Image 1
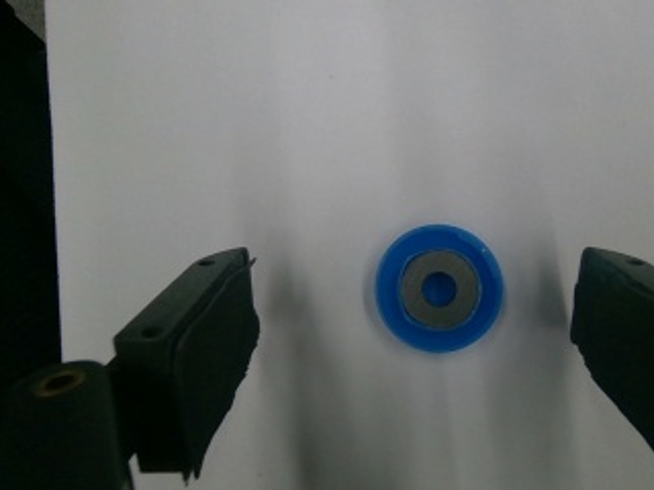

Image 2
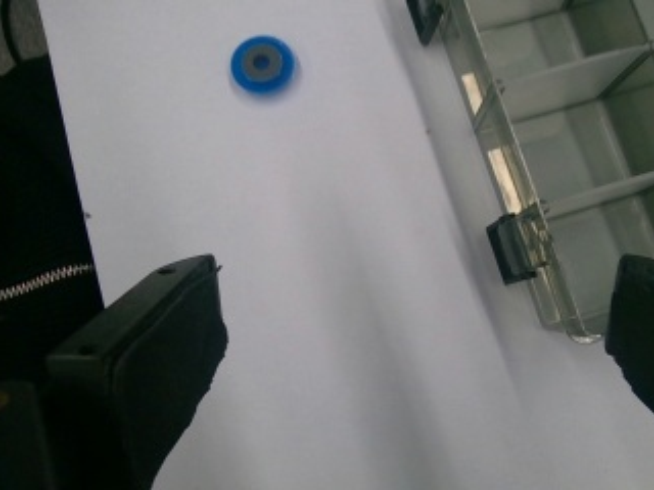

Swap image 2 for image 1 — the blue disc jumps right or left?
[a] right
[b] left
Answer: a
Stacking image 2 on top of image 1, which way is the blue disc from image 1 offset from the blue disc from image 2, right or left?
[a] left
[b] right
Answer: b
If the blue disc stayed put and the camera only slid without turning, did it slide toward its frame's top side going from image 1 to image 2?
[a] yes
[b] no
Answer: b
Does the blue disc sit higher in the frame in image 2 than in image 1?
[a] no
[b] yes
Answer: b
